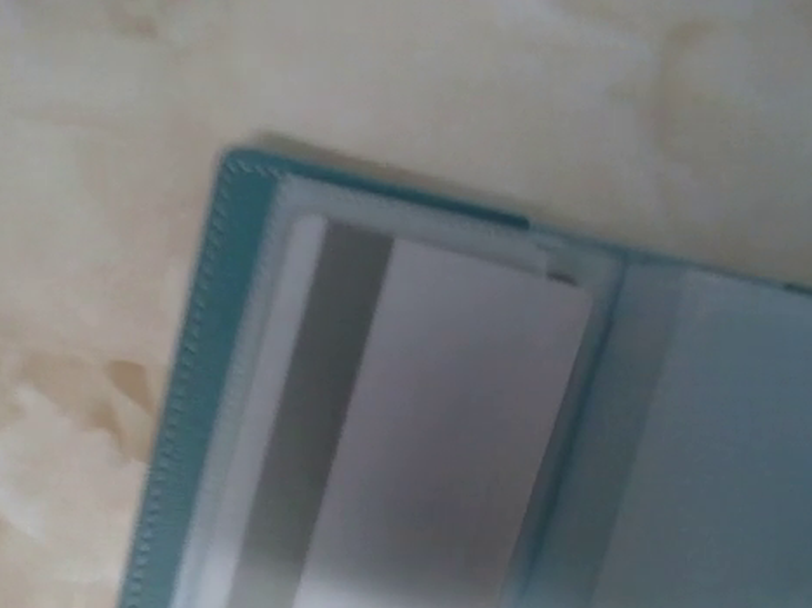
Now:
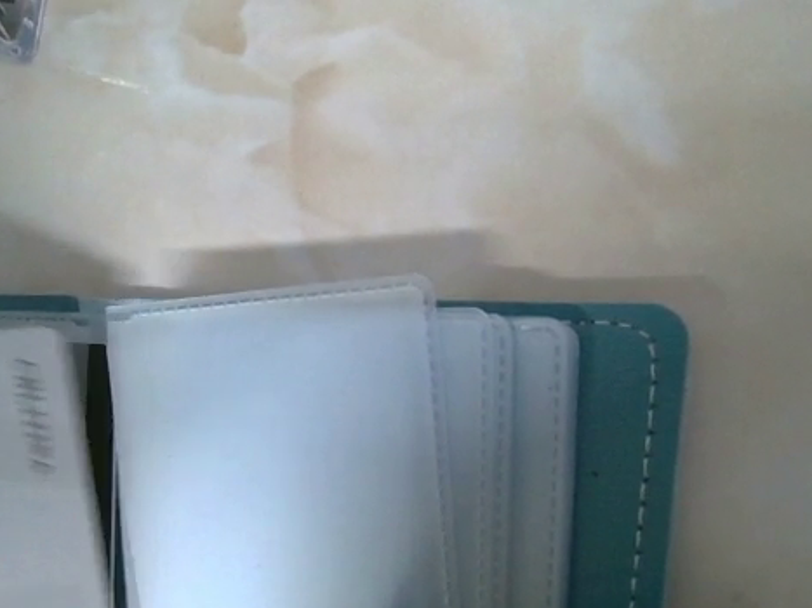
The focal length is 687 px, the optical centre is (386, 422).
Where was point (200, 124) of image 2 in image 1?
[555, 49]
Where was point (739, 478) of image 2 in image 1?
out of view
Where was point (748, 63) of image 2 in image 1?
out of view
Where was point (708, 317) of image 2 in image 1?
out of view
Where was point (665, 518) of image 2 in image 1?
out of view
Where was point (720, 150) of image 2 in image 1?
out of view
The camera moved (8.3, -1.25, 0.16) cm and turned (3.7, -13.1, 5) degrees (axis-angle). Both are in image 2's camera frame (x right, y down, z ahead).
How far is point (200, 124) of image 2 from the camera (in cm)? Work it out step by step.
Match in image 1: (555, 49)
Lens distortion: small
Without the rotation = (555, 49) rotated by (-3.7, 13.1, -5) degrees = (691, 57)
Shift in x = 691 − 200 = 491 px
Pixels from centre = 691 − 386 = 305 px
Depth = (focal length × move right − pixels from centre × move ahead) ÷ shift = (687 × 8.3 − 305 × 0.16) ÷ 491 = (5702.1 − 48.8) ÷ 491 = 5653.3 ÷ 491 = 11.5 cm
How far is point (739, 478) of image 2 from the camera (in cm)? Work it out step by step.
Match in image 1: out of view, so can't triangulate
Estimated depth ≈ 8.4 cm
